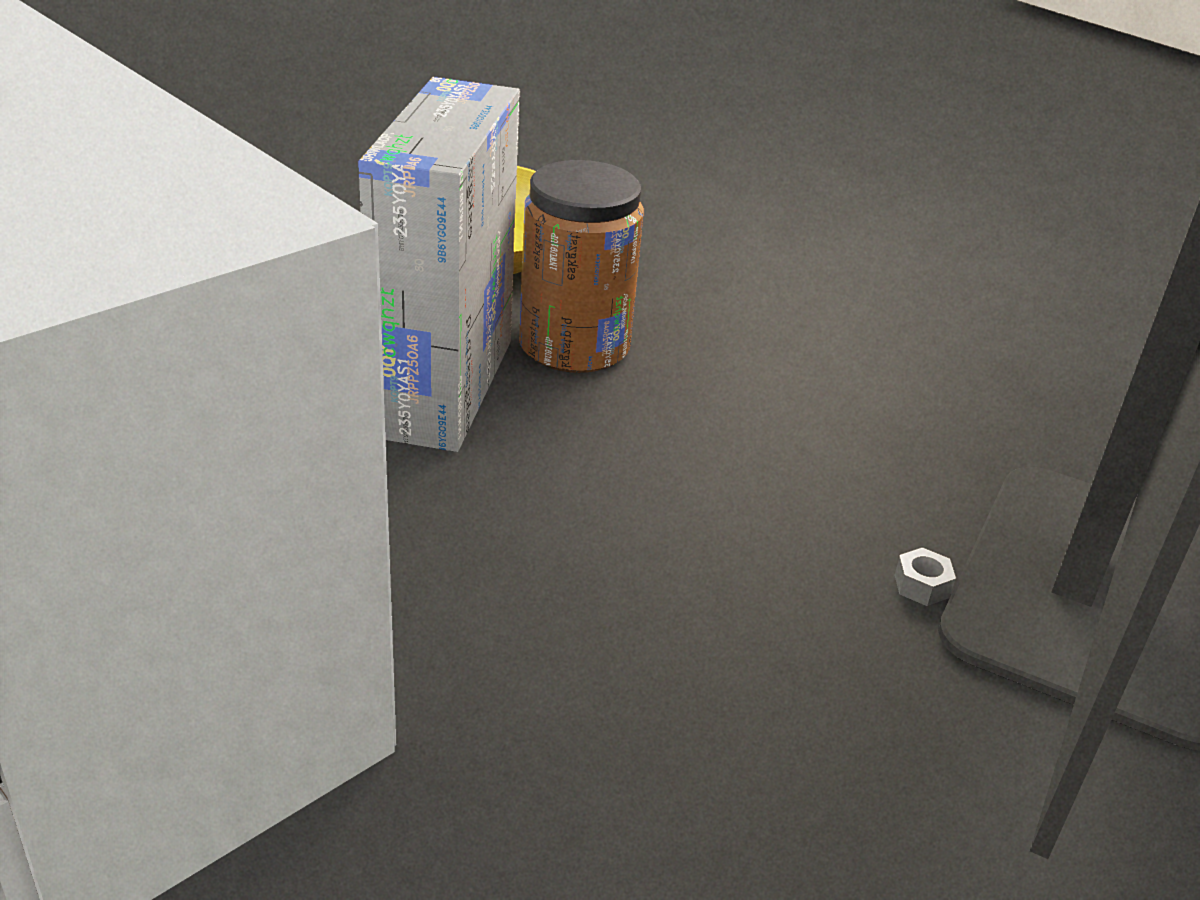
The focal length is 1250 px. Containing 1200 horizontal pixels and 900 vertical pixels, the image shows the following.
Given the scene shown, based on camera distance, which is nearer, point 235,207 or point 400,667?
point 235,207

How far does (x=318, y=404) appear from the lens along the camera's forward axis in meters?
0.508

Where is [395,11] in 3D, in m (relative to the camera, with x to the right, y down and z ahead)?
(-0.275, -0.590, 1.682)

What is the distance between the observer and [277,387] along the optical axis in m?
0.489

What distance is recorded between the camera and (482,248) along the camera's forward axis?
0.853 m

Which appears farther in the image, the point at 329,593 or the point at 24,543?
the point at 329,593

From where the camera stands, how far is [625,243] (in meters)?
0.921

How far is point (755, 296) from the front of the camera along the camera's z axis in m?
1.101

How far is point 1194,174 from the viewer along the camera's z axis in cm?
141.0

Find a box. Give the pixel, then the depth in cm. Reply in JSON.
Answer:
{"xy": [443, 254], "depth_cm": 79.3}

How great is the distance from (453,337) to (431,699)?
25.1 cm

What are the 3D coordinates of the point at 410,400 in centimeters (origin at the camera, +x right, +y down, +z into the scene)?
(-13.1, -3.4, 86.3)

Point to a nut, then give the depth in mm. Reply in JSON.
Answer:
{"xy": [924, 576], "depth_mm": 782}

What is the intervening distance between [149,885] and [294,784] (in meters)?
0.078

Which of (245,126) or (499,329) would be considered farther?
(245,126)

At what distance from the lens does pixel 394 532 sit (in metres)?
0.807

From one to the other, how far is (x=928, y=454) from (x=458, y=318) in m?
0.361

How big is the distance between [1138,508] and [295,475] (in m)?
0.458

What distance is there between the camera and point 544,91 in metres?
1.477
